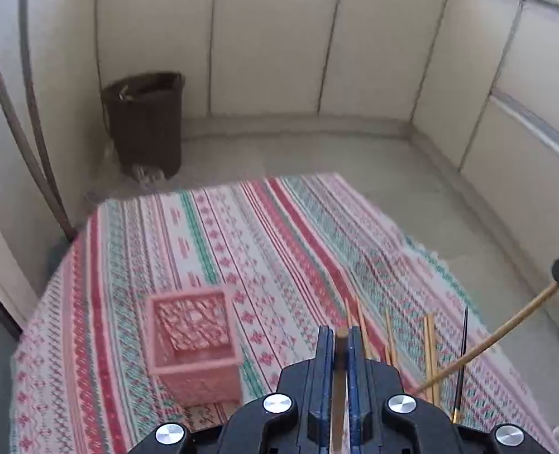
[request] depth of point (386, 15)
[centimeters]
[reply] 101.2 centimeters.
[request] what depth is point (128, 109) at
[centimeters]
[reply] 84.6 centimeters.
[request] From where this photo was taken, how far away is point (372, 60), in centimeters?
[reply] 113.4 centimeters.
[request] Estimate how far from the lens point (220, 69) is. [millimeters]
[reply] 1090 millimeters.
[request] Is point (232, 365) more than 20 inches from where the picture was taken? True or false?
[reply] False.
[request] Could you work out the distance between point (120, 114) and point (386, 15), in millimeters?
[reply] 922 millimeters.
